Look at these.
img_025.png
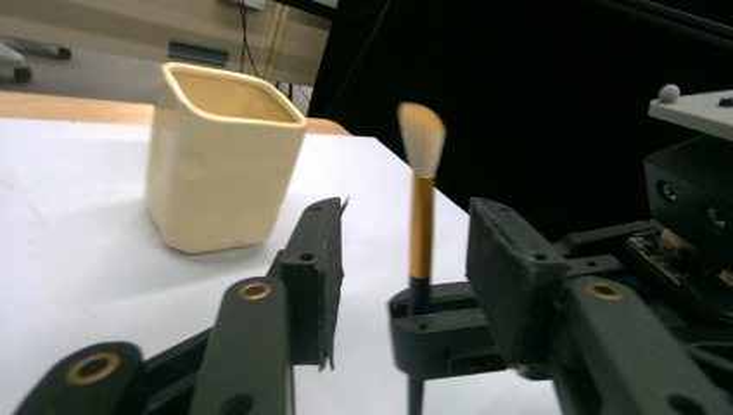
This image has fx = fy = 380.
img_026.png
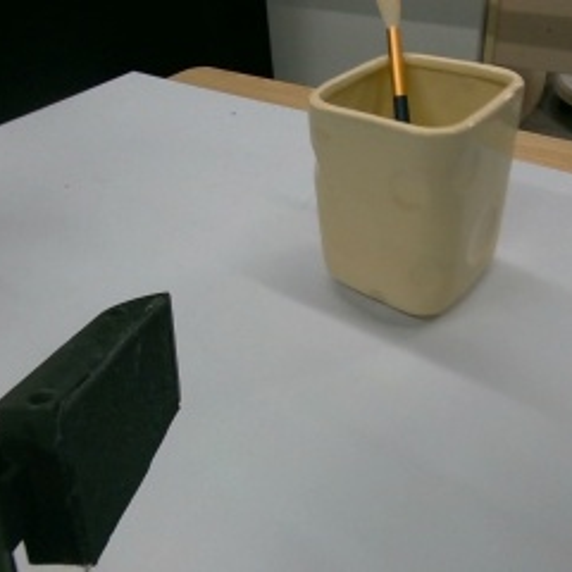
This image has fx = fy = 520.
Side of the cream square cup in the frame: right.
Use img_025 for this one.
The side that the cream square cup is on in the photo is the left.
